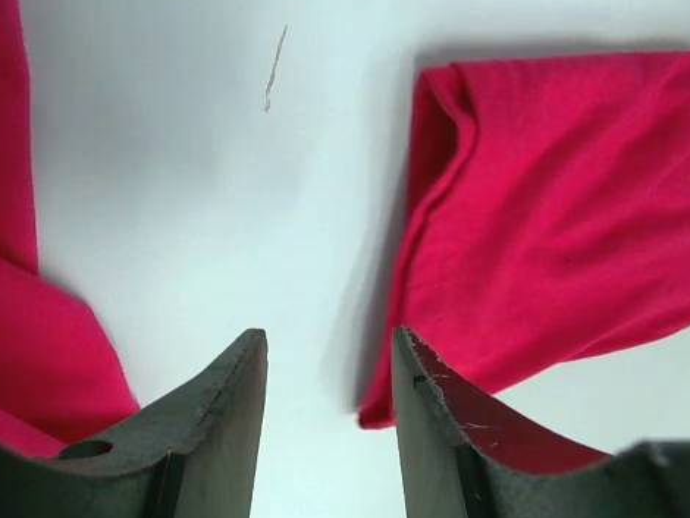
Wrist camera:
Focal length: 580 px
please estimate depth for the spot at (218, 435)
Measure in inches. 3.3
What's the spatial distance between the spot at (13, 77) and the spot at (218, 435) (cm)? 10.5
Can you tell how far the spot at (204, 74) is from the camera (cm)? 16.5
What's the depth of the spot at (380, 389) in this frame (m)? 0.267
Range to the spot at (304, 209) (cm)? 20.2
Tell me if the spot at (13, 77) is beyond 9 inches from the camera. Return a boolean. False
